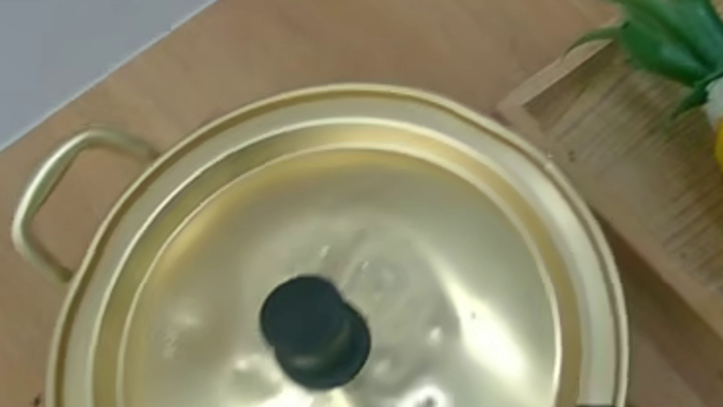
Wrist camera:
the black knob at (315, 331) size along longest axis (mm) ... 33
width of the black knob at (315, 331) in scene (mm) ... 23
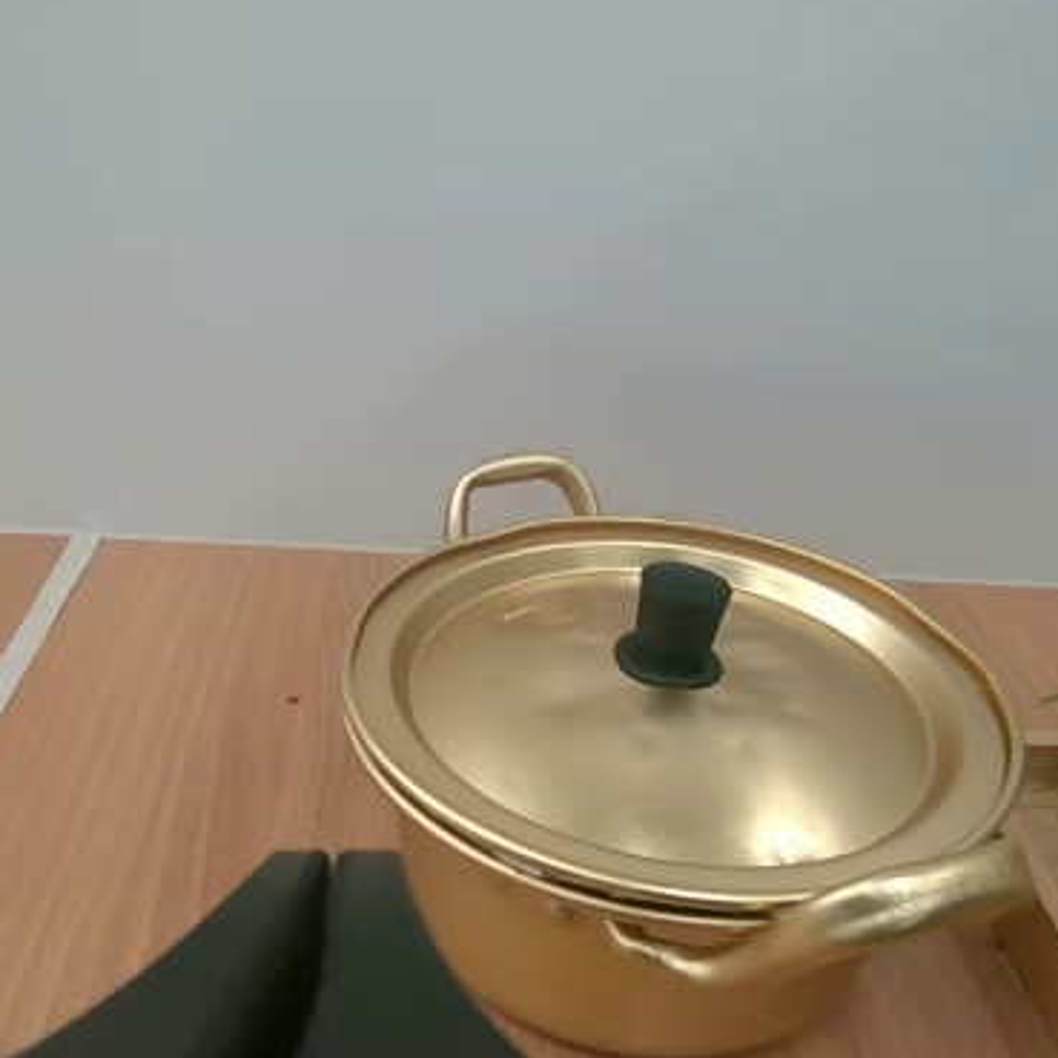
width of the pot at (686, 766) in scene (mm) ... 158
